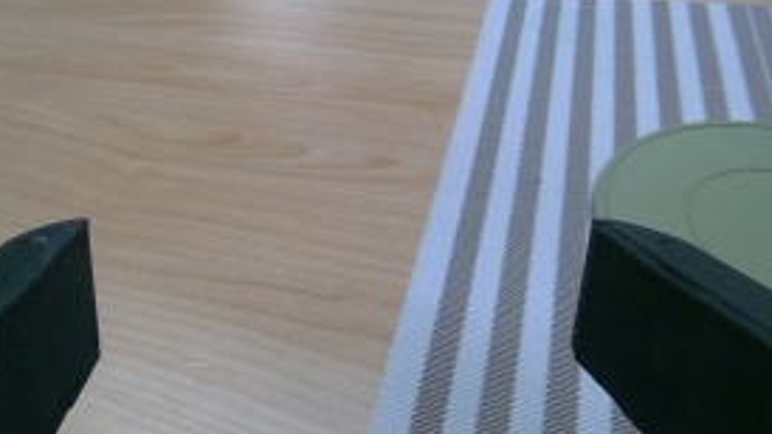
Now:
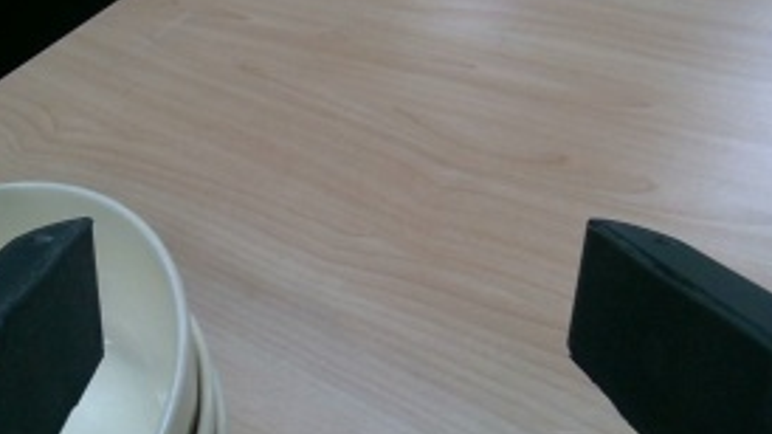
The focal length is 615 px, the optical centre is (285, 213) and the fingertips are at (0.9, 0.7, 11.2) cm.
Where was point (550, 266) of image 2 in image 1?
[212, 228]
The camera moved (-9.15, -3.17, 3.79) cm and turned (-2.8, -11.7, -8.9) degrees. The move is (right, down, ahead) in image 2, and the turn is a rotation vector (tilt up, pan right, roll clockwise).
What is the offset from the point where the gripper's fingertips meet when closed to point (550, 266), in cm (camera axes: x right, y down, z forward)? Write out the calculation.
Same point in image 1: (212, 228)
Lens distortion: small
With the camera's turn undone = (212, 228) rotated by (2.8, 11.7, 8.9) degrees = (338, 196)
Parallax in x = 338 - 550 = -212 px
Pixels from centre = 338 - 285 = 53 px
Depth = (focal length * move right - pixels from centre * move ahead) / parallax = (615 * (-9.15) - 53 * 3.79) / (-212) = (-5627.25 - 200.87) / (-212) = -5828.12 / (-212) = 27.5 cm
Right of the camera = (x - centre x) * depth / focal length = (550 - 285) * 27.5 / 615 = 11.8 cm
Down from the camera = (y - centre y) * depth / focal length = (266 - 213) * 27.5 / 615 = 2.4 cm
From the fingertips = (right, down, depth) - fingertips = (11.8, 2.4, 27.5) - (0.9, 0.7, 11.2) = (10.9, 1.7, 16.3) cm
Is that point where the fingertips would close? no
